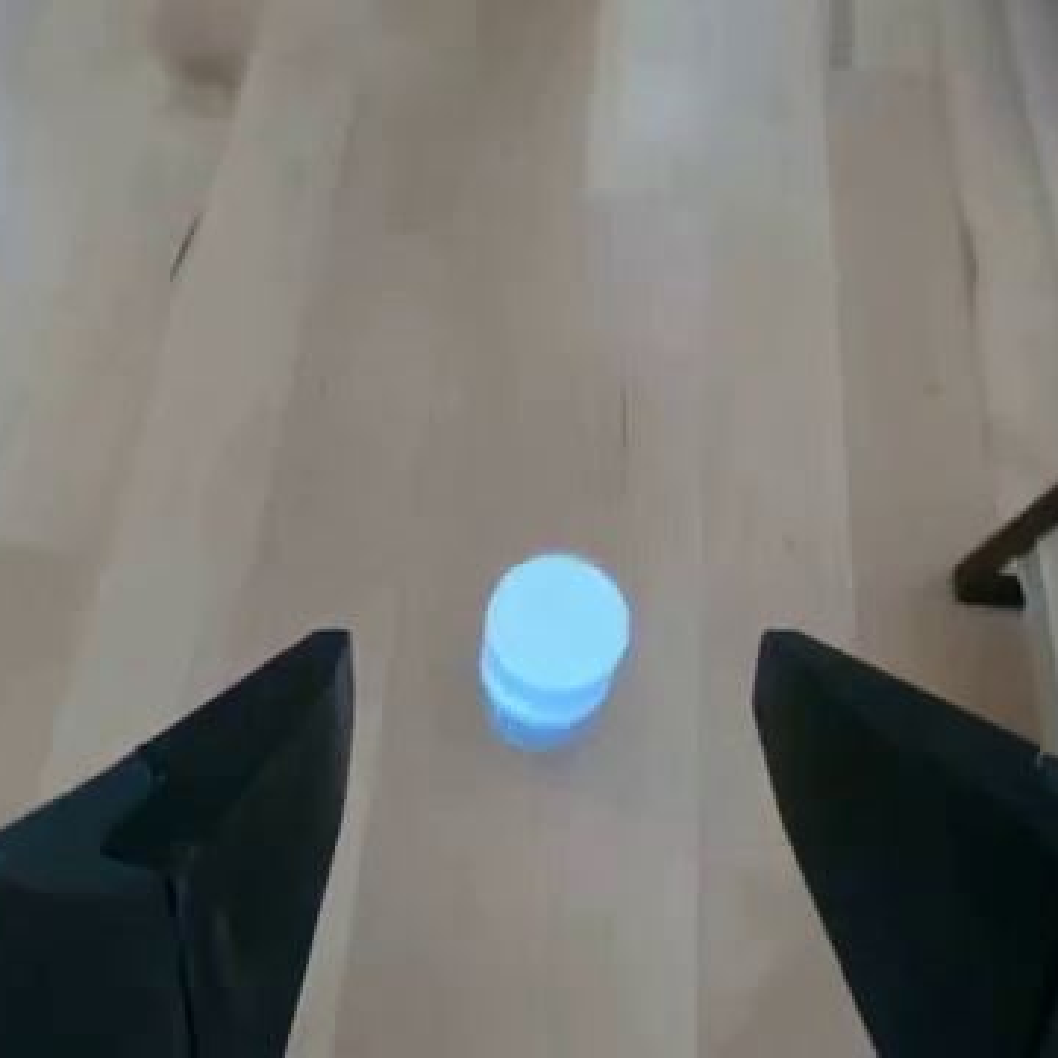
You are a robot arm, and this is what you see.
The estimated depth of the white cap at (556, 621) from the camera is 0.225 metres.
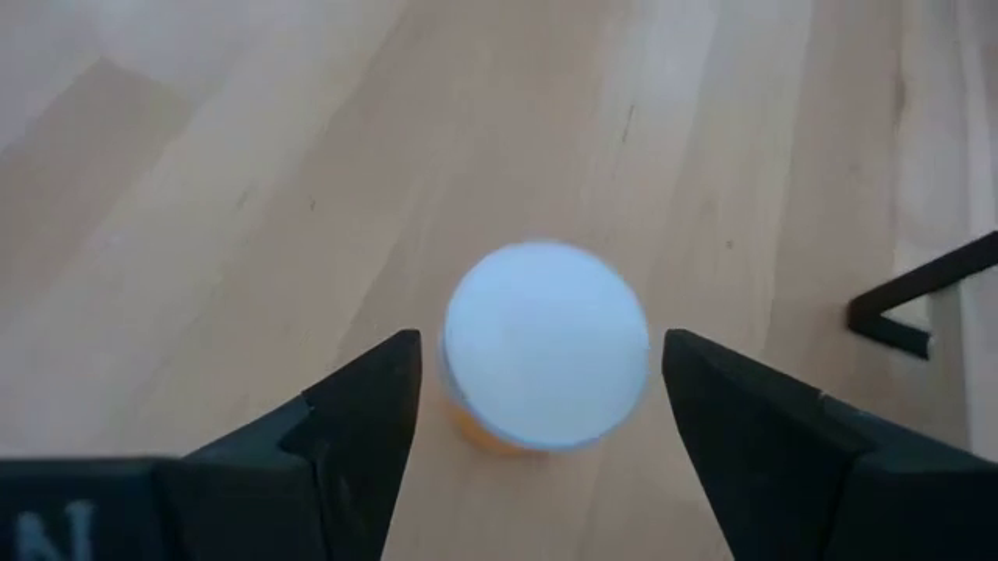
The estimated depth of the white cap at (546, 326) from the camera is 0.106 metres.
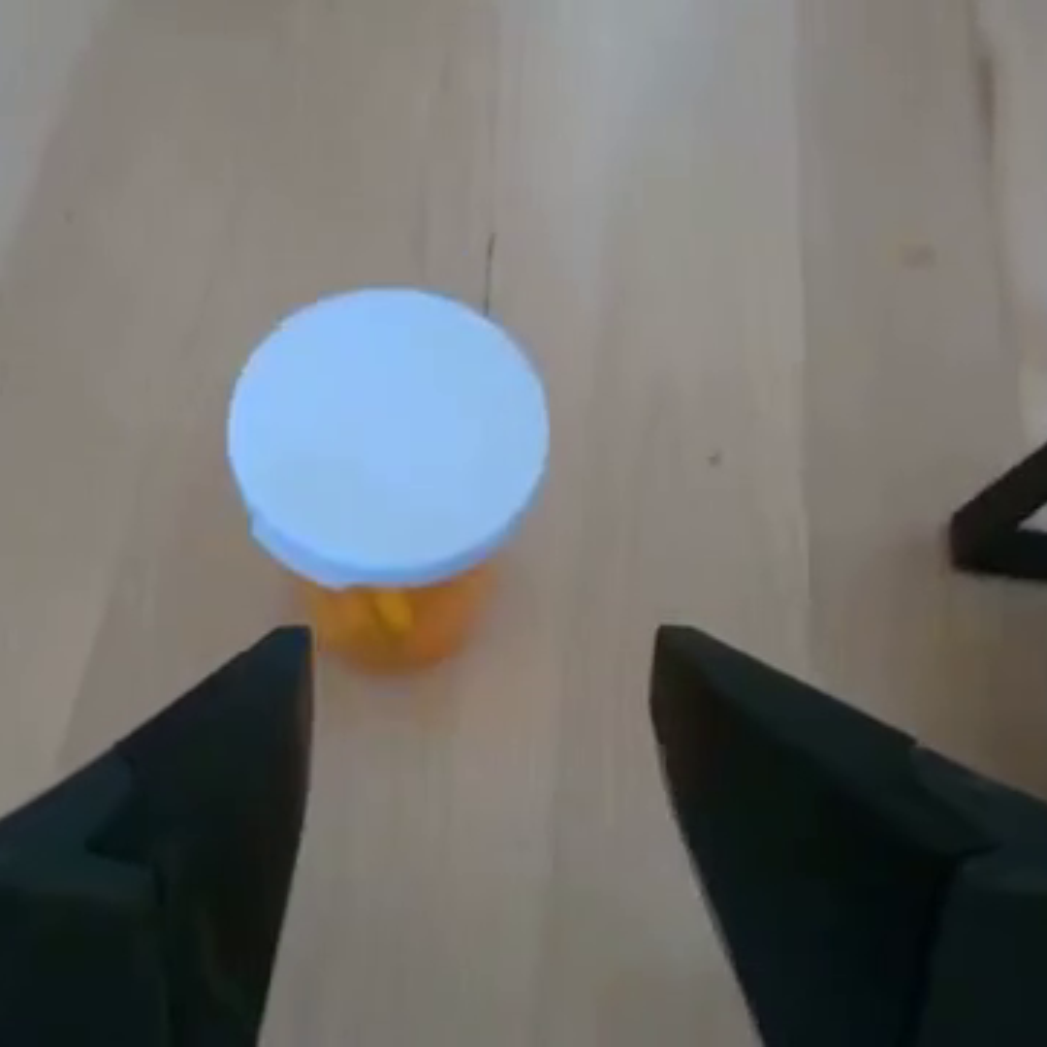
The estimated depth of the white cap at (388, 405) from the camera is 0.135 metres.
